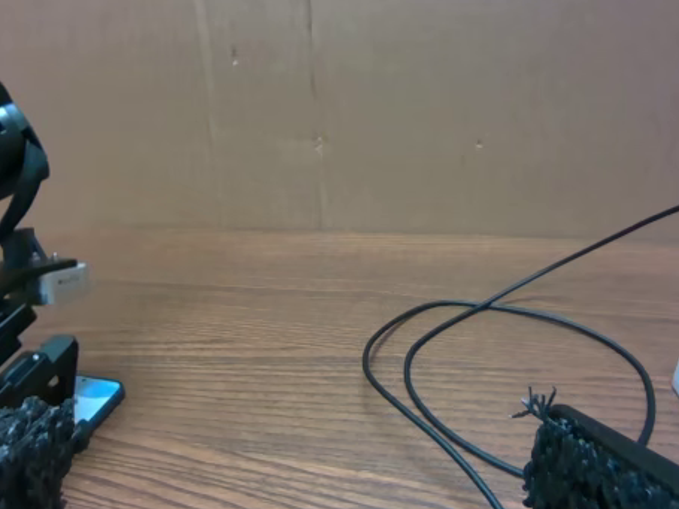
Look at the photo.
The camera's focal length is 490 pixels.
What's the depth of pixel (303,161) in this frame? 0.619 metres
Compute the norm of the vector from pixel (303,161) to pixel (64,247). 0.358 metres
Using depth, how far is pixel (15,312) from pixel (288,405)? 0.193 metres
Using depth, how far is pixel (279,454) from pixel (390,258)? 0.296 metres
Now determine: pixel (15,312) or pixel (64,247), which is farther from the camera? pixel (64,247)
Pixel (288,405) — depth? 0.360 metres
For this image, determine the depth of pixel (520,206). 0.591 metres
